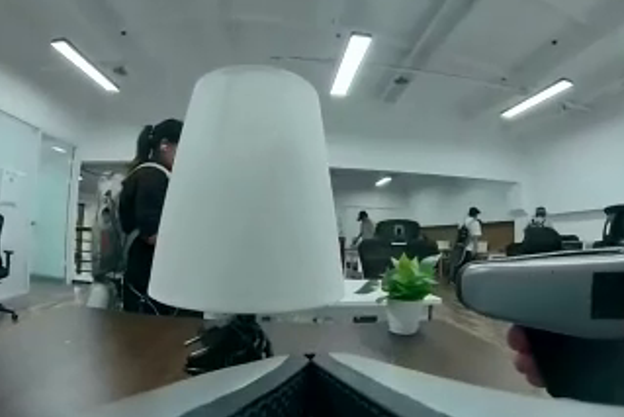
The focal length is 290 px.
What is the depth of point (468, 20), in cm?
275.7
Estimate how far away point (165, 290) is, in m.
0.192
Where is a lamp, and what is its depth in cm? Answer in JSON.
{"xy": [249, 198], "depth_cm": 19.6}
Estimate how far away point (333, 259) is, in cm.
22.4
